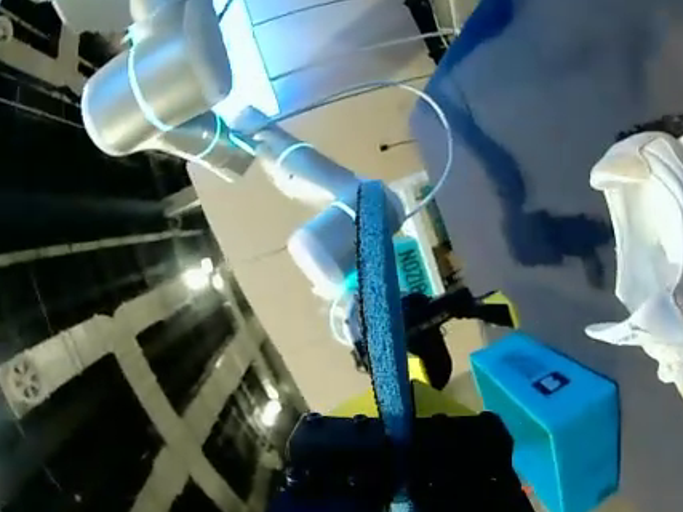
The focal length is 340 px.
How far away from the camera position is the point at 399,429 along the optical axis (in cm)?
7.6

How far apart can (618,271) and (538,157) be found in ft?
0.89

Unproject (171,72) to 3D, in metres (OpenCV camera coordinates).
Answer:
(-0.185, -0.184, 0.283)

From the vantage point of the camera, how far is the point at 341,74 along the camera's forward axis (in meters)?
1.98

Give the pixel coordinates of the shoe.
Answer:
(677, 266)

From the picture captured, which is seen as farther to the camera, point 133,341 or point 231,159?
point 133,341

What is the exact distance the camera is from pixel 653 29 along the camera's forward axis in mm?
145

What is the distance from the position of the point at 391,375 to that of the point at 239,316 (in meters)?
7.76

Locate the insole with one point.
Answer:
(384, 314)

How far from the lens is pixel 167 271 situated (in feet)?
18.83

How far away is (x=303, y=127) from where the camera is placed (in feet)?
6.65

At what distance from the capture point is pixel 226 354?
662.7 cm

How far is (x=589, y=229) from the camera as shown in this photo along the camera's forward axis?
1.183ft

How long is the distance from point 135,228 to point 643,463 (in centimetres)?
646.6

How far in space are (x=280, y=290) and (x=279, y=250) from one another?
0.29 metres

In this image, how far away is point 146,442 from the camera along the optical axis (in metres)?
3.83

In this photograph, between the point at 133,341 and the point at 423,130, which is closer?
the point at 423,130

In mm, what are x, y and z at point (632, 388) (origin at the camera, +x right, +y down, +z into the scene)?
(414, 202, 329)
